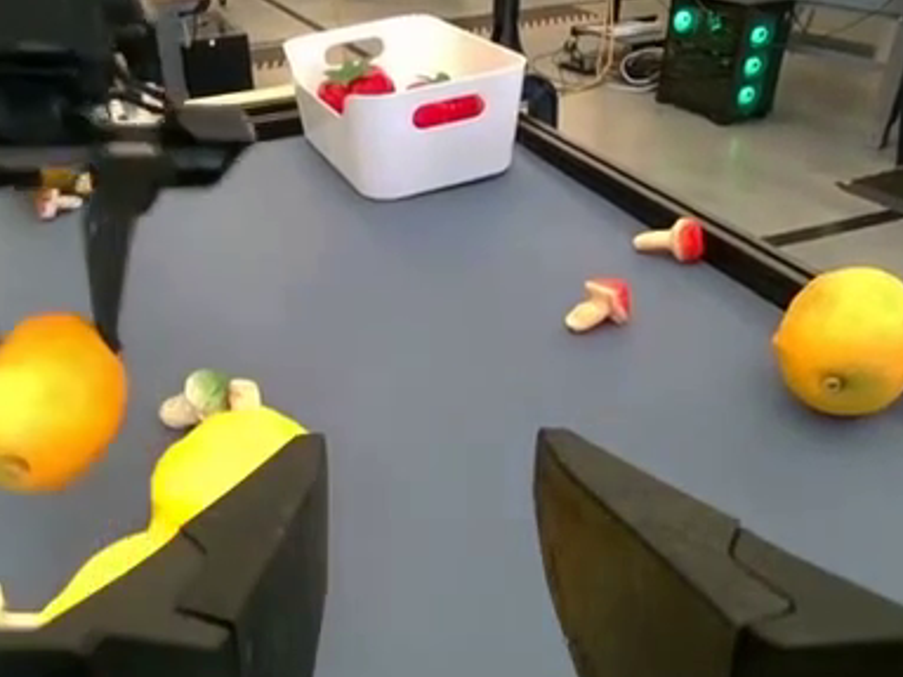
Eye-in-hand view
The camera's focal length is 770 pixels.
How far left/right must the TCP travel to sit in line with the yellow lemon at [854, 331]? No need to be exact.
Right by 192 mm
How should I move, left or right, to get my gripper in line with the orange fruit at [41, 399]?
Left
Can you tell how far the yellow lemon at [854, 331] is from the camera? No need to be exact.
307 mm
From the tips of the fingers, how far forward along the approach axis is the orange fruit at [41, 399]? No need to be exact.
140 mm
